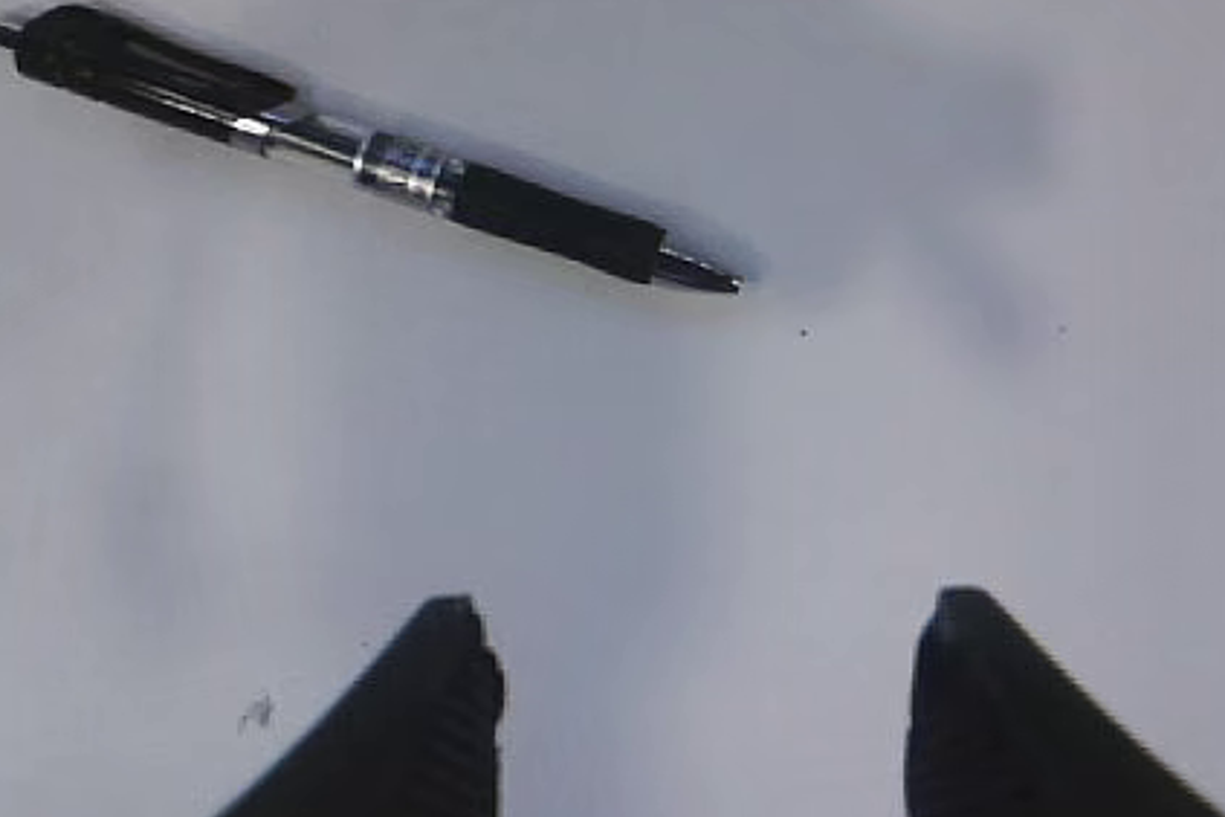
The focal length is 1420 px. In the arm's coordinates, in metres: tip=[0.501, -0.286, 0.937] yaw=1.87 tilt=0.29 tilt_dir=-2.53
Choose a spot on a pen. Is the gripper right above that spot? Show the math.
Pen: at (85, 50)
Going straight down, the gripper lands at: (750, 351)
Gap right in the picture: about -0.122 m
Gap up in the picture: about 0.055 m
Picture right, in the arm's axes = (cos(yaw), sin(yaw)) = (cos(1.87), sin(1.87)) = (-0.295, 0.956)
Picture up, in the arm's axes = (-sin(yaw), cos(yaw)) = (-0.956, -0.295)
Move = gap right * picture right + gap up * picture up = -0.122 * (-0.295, 0.956) + 0.055 * (-0.956, -0.295) = (-0.017, -0.133) m
Goal = tip + move = (0.501, -0.286) + (-0.017, -0.133) = (0.484, -0.419) m
Distance to move = sqrt((-0.017)^2 + (-0.133)^2) = 0.134 m
Lined up (within 0.02 m)? 0.134 >= 0.02, so no
